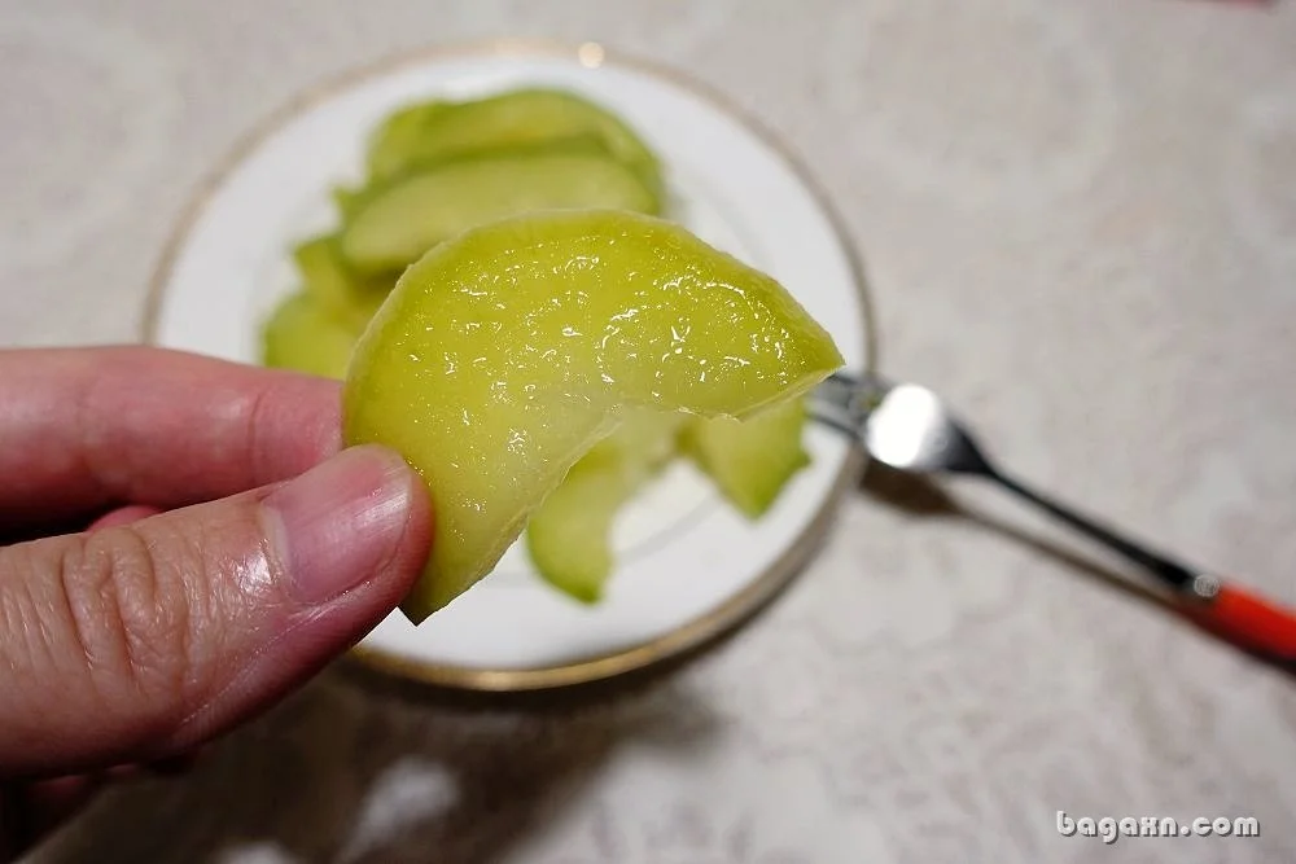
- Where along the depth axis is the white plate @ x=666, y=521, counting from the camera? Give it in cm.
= 24.6
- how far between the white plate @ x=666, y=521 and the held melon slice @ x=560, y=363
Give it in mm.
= 79
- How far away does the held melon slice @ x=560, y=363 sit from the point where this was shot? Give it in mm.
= 172
